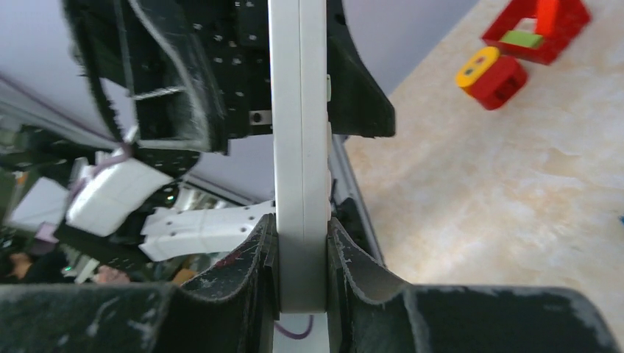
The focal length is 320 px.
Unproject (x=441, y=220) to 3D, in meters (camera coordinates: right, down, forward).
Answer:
(0.168, 0.055, 0.414)

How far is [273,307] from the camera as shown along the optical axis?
0.109 metres

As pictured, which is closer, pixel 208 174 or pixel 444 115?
pixel 444 115

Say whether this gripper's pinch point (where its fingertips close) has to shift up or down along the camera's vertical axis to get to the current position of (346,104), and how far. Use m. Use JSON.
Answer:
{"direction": "up", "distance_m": 0.057}

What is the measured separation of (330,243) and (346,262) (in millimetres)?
24

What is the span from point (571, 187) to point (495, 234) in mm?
85

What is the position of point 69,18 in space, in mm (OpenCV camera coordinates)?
(-156, -103, 202)

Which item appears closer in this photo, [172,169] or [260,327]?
[260,327]

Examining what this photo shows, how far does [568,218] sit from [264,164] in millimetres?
595

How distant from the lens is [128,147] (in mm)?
295

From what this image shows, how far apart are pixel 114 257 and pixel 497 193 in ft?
1.620

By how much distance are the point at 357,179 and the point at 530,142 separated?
286 millimetres

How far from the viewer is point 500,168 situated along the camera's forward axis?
0.376 m

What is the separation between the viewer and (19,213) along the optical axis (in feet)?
9.885

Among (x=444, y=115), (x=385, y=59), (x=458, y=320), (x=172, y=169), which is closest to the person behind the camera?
(x=458, y=320)

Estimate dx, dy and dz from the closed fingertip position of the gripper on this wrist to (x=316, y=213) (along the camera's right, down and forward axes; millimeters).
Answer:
(6, -8, -31)

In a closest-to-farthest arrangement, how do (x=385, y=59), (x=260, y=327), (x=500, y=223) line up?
(x=260, y=327) → (x=500, y=223) → (x=385, y=59)

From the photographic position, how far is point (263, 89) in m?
0.197

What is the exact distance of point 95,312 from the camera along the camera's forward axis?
0.032 m

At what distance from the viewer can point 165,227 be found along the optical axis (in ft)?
1.452

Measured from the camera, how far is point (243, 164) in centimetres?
76.3

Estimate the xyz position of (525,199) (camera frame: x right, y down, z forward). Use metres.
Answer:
(0.230, 0.023, 0.340)

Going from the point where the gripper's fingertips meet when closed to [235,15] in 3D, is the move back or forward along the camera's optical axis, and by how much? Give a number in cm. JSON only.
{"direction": "forward", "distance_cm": 2.8}

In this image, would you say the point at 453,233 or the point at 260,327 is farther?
the point at 453,233

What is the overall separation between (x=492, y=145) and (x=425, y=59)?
24.5cm

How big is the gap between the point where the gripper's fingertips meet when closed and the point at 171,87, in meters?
0.093

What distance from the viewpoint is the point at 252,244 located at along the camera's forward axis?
0.104m
